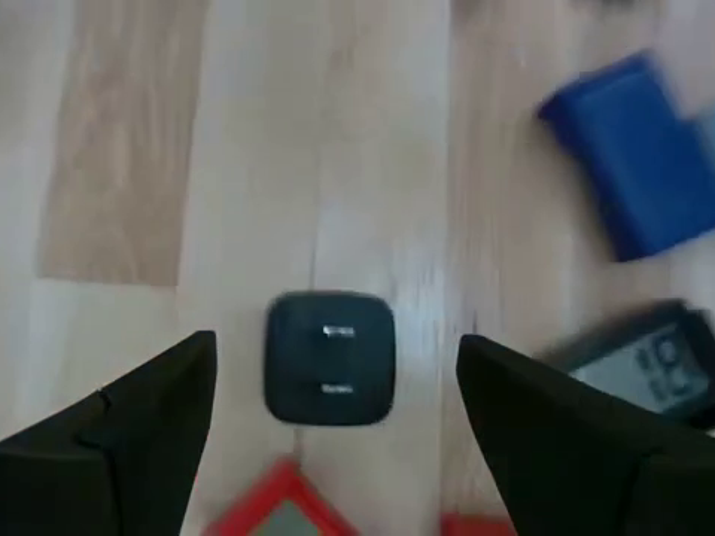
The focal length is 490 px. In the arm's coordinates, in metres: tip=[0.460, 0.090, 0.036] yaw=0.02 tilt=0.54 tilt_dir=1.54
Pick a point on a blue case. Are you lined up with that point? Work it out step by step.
Blue case: pixel (662, 195)
Going straight down, the gripper lands at: (322, 356)
Error right in the image ~ 0.105 m
Error up in the image ~ 0.051 m
Image right, in the arm's axes = (cos(yaw), sin(yaw)) = (cos(0.02), sin(0.02)) = (1.000, 0.020)
Image up, in the arm's axes = (-sin(yaw), cos(yaw)) = (-0.020, 1.000)
Move = error right * image right + error up * image up = 0.105 * (1.000, 0.020) + 0.051 * (-0.020, 1.000) = (0.104, 0.053) m
New position = tip + move = (0.460, 0.090) + (0.104, 0.053) = (0.564, 0.143) m
Distance to move = sqrt(0.104**2 + 0.053**2) = 0.117 m
Lined up (within 0.02 m)? 0.117 >= 0.02, so no
